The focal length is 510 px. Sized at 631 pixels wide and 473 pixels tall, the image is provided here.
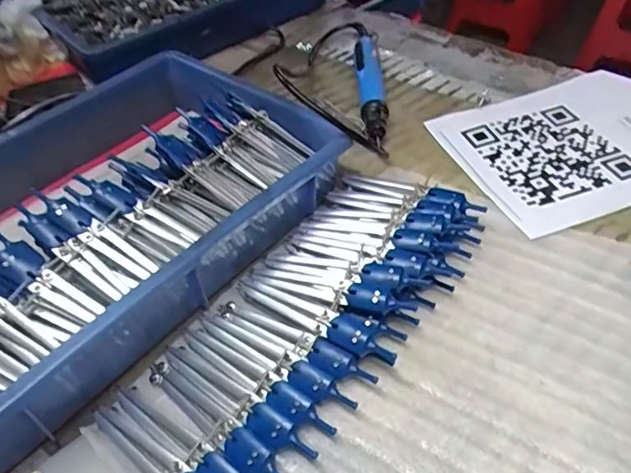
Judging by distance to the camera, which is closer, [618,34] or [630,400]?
[630,400]

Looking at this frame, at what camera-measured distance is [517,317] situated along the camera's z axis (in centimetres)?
43.5

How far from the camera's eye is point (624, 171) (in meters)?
0.55

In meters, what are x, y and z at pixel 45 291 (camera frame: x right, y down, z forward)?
(-0.222, 0.046, 0.422)

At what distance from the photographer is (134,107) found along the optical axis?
0.62 meters

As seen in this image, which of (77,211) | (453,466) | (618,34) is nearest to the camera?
(453,466)

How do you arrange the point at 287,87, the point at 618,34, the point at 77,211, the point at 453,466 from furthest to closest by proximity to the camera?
1. the point at 618,34
2. the point at 287,87
3. the point at 77,211
4. the point at 453,466

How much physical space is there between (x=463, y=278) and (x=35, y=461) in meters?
0.37

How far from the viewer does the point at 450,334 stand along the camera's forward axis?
42.1cm

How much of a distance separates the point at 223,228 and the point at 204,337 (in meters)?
0.09

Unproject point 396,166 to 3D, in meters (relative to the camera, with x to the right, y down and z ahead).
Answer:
(0.092, -0.080, 0.579)

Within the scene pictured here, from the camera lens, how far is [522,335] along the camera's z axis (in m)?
0.42

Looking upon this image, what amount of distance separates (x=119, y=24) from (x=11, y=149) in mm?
334

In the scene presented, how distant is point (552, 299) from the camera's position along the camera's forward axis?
449 millimetres

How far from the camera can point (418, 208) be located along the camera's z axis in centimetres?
49.2

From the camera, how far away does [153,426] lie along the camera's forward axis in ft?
1.24

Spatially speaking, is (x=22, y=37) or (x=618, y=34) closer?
(x=22, y=37)

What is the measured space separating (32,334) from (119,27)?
0.55 meters

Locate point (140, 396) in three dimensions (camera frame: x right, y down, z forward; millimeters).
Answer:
(-137, 125, 399)

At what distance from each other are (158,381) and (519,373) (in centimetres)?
28.2

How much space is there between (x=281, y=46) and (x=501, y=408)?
0.63 metres

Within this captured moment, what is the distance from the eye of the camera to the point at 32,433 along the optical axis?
363mm

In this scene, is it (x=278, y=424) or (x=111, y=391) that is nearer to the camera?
(x=278, y=424)
